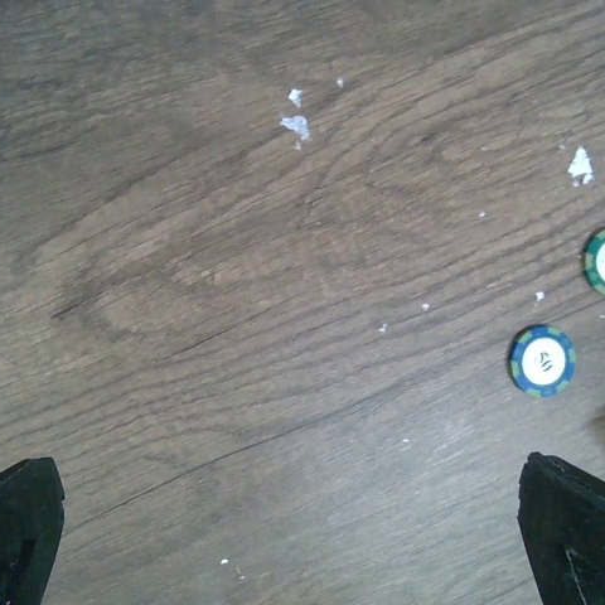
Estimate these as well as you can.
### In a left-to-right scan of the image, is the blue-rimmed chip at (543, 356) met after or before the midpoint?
After

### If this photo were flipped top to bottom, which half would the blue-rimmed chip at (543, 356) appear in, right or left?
Right

